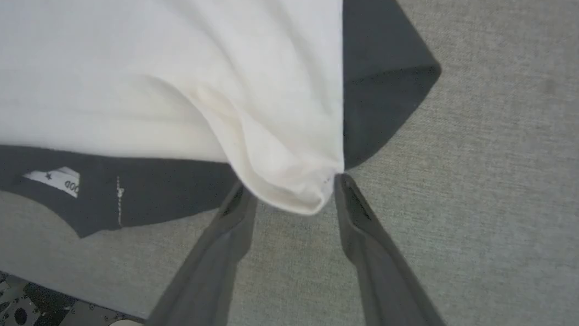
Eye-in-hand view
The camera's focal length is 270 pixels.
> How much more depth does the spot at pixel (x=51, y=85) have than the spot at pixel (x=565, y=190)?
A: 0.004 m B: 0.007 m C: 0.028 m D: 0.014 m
C
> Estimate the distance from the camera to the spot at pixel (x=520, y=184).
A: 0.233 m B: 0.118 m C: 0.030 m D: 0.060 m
B
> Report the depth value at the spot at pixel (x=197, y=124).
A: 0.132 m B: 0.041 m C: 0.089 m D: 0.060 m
A
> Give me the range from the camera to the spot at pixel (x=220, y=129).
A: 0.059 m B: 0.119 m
B
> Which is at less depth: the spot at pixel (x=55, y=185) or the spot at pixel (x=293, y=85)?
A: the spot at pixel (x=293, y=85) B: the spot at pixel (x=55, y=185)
A
